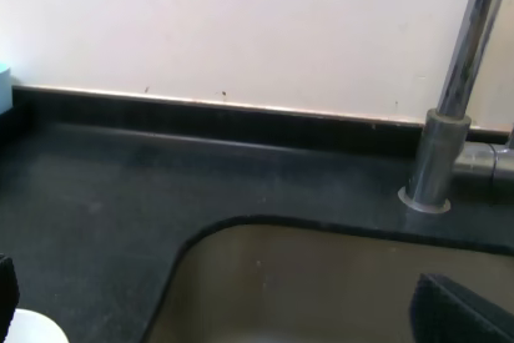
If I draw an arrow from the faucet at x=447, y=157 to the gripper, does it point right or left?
Left.
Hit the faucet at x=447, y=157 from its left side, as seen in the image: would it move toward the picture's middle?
No.
